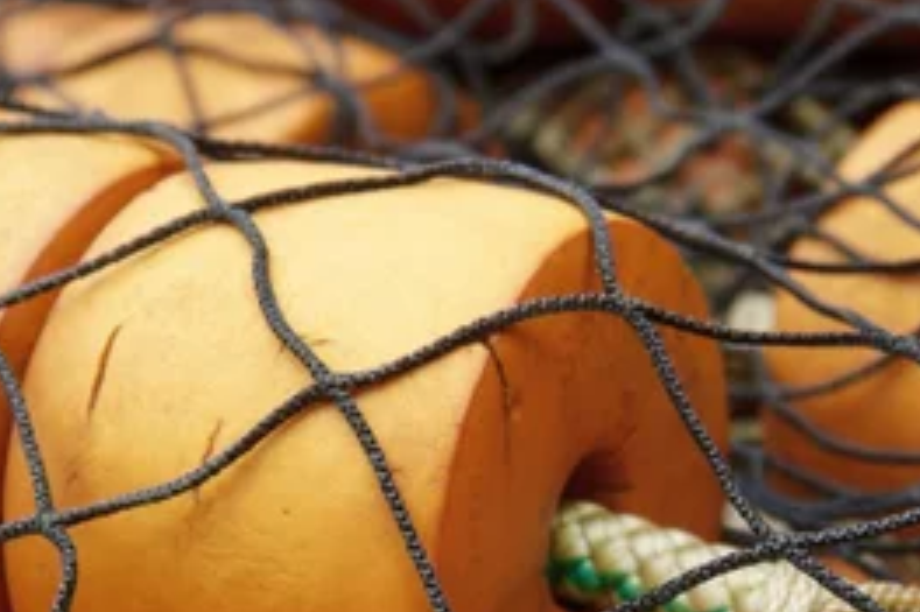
Operator: Where along the depth axis is the orange float @ <327, 505>, counting from the camera? Round it. Tell me briefly.
Robot: Roughly 0.58 meters.
